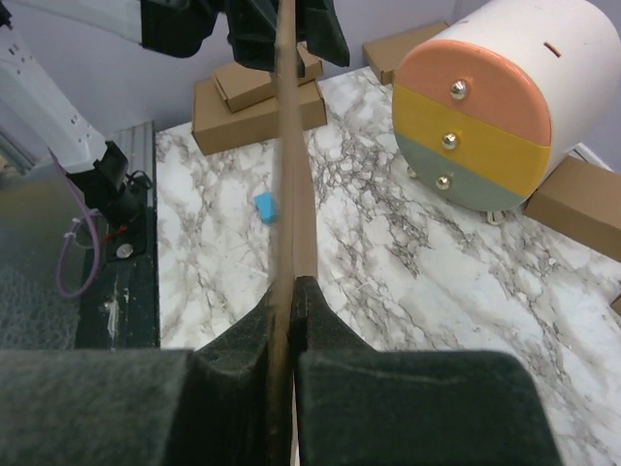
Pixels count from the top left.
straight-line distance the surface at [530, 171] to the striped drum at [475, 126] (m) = 0.083
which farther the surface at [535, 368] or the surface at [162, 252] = surface at [162, 252]
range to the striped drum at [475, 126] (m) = 0.463
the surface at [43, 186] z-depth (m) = 0.811
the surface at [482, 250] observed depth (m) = 0.548
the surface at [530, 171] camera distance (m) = 0.446
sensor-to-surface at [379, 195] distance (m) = 0.642
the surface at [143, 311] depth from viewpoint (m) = 0.584
